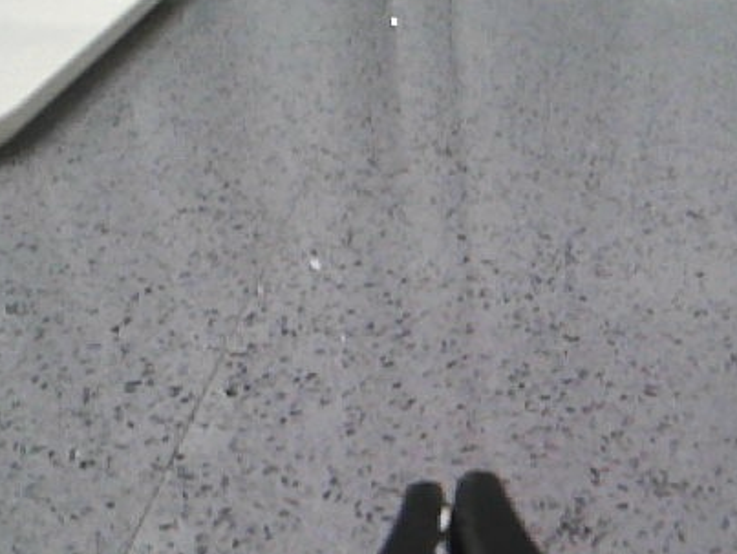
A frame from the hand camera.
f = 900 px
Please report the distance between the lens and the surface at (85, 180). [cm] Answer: 28.9 cm
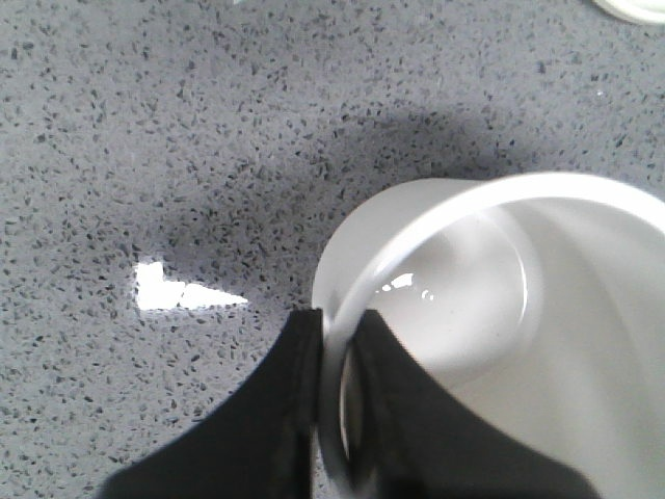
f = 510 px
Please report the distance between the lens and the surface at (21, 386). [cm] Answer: 18.0 cm
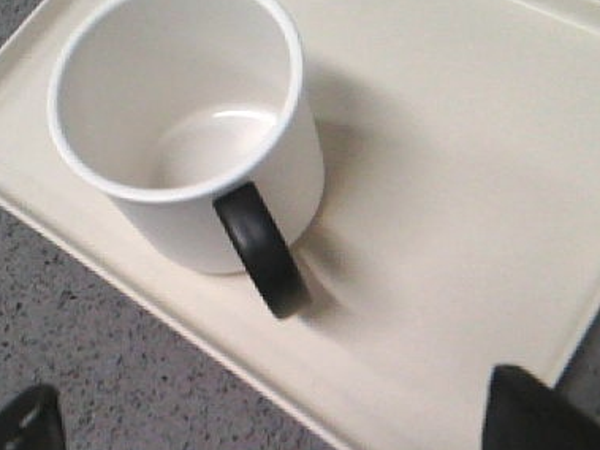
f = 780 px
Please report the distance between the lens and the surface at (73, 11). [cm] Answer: 41.0 cm
